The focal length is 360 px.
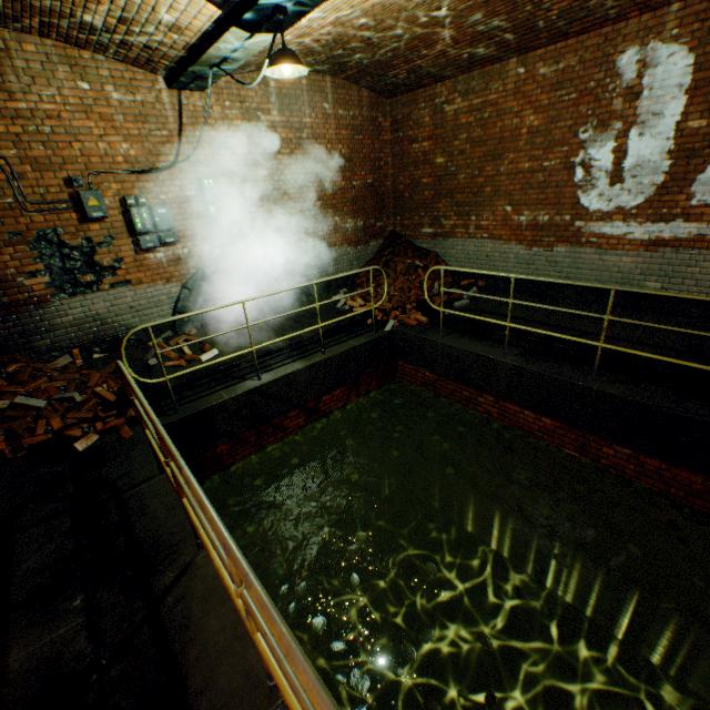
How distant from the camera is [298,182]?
746cm

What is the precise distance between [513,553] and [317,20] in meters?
9.15

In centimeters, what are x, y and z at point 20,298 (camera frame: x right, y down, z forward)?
(-488, -82, 518)

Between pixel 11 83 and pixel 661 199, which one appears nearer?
pixel 11 83

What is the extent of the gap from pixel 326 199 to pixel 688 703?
10.4m

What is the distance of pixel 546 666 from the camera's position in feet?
19.3

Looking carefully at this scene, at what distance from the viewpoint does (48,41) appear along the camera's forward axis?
4.68 m

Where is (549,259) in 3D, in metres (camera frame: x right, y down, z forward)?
(3.70, -1.83, 6.75)

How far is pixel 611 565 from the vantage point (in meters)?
5.40

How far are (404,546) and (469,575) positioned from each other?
148 centimetres

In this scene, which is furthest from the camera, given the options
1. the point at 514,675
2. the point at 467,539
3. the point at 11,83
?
the point at 467,539

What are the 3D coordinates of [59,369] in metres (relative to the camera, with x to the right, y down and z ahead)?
(-4.44, 0.22, 5.33)

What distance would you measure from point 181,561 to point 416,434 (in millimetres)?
5822

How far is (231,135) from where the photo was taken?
6387 millimetres

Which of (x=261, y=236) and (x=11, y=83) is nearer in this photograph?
(x=11, y=83)

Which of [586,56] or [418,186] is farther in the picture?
[418,186]

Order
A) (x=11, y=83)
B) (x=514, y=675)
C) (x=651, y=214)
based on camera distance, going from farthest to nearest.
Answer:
(x=514, y=675)
(x=651, y=214)
(x=11, y=83)

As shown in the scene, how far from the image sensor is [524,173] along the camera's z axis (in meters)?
6.61

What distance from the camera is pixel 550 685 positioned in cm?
568

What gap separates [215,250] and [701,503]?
816 cm

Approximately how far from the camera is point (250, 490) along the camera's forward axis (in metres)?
6.03

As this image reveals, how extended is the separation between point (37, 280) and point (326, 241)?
5291 mm

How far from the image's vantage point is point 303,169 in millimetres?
7441
